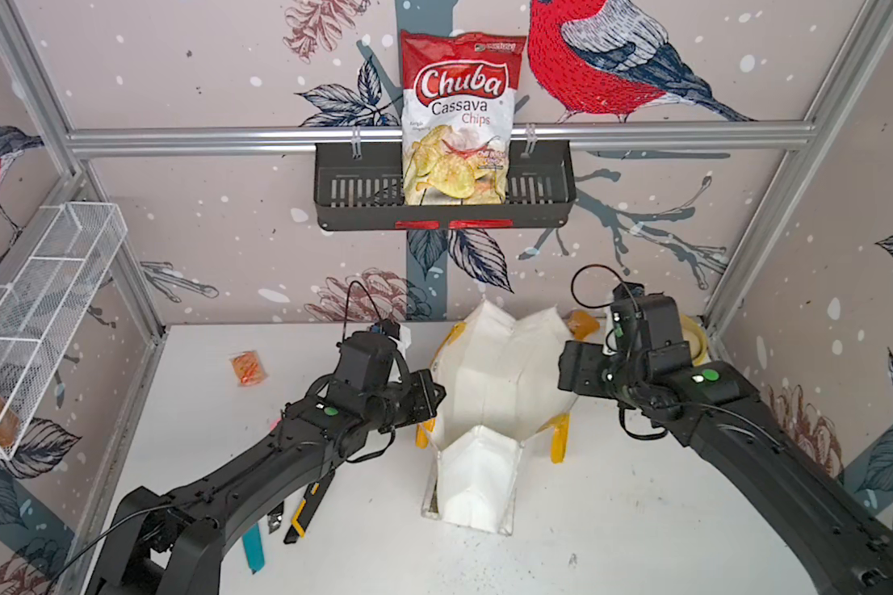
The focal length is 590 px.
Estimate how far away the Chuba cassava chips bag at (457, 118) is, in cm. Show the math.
Actual size: about 16.6 cm
Edge pixels: (401, 118), (513, 118)
Apparent size = 513 - 401 = 112 px
Distance from the camera = focal length * actual size / apparent size = 590 * 16.6 / 112 = 87.4 cm
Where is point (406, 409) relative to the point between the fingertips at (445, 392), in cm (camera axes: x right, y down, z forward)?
-5.8, 1.8, -10.6
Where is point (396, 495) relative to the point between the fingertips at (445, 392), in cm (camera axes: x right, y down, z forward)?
-7.4, 17.4, 10.9
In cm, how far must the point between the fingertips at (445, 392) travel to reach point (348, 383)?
22.6
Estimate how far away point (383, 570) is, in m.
0.90
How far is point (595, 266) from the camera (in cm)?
62.2
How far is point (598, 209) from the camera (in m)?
1.11
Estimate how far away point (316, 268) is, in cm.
118.3
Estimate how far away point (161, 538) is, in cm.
50.7
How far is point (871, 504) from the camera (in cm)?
86.9
